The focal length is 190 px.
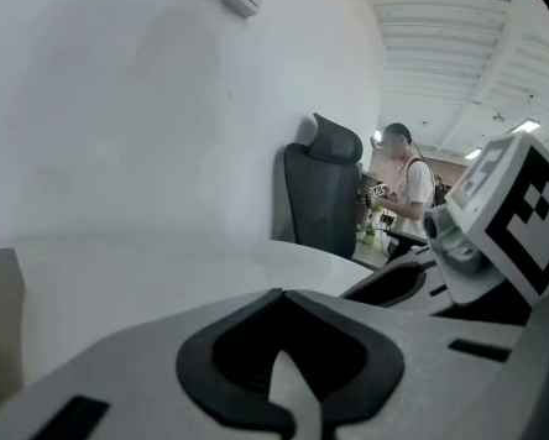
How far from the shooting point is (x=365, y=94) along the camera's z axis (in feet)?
4.08

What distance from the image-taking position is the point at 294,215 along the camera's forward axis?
25.92 inches

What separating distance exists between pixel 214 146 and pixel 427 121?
532.9cm

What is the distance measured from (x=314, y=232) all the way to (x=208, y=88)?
0.62m

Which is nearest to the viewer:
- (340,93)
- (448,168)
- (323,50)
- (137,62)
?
(137,62)

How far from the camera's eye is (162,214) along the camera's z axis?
0.39 meters

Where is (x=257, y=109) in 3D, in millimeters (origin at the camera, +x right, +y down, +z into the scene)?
(-53, -327, 493)

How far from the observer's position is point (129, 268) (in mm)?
234

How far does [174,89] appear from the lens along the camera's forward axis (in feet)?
1.00

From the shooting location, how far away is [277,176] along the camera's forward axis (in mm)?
679

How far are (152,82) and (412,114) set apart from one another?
5134mm

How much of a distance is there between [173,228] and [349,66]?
1.29 m

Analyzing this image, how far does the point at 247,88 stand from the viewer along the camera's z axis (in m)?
0.44

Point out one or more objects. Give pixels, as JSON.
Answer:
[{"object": "person", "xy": [414, 178]}]

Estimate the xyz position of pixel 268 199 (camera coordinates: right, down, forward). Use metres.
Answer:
(-0.021, -0.076, 0.685)

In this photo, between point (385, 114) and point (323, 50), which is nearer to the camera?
point (323, 50)

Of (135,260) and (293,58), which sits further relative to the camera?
(293,58)

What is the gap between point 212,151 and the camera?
0.43m
